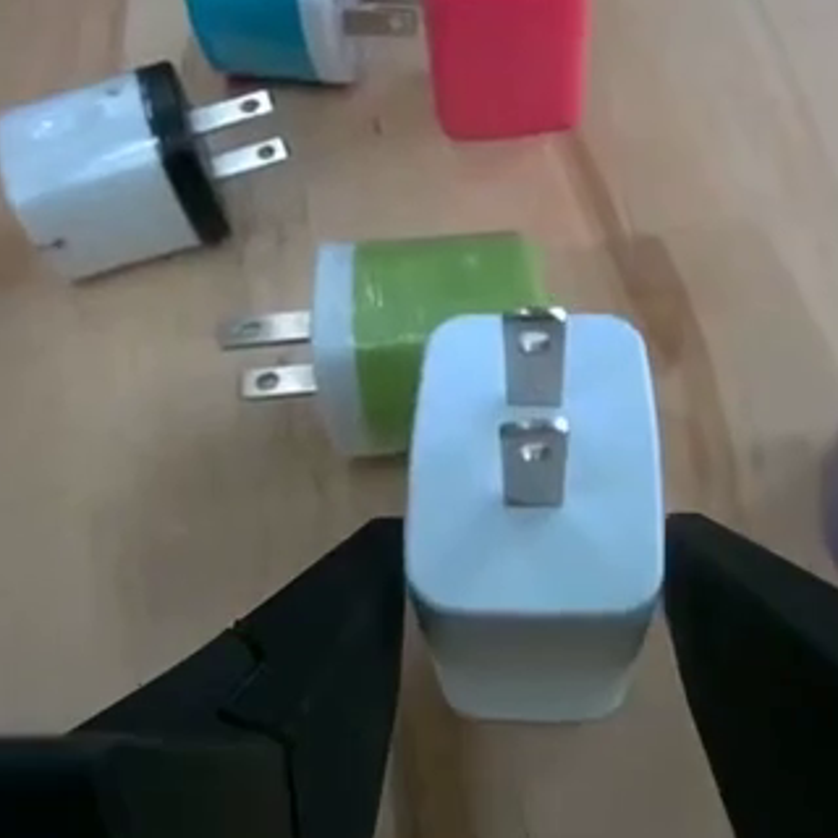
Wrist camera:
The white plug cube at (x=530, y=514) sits 1.8 centimetres from the gripper's fingertips.
